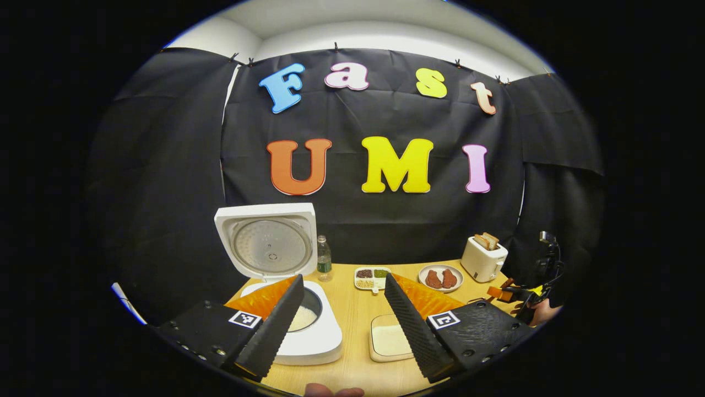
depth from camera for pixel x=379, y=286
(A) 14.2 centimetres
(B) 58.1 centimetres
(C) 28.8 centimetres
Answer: B
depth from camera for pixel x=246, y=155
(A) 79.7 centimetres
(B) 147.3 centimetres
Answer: A
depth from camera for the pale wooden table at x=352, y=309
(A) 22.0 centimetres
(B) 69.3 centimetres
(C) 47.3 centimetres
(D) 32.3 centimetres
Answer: C
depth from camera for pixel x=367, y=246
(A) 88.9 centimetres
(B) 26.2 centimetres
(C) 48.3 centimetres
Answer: A
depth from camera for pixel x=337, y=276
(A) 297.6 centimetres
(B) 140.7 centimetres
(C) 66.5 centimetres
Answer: C
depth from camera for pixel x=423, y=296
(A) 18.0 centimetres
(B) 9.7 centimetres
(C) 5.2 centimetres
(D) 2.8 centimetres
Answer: B
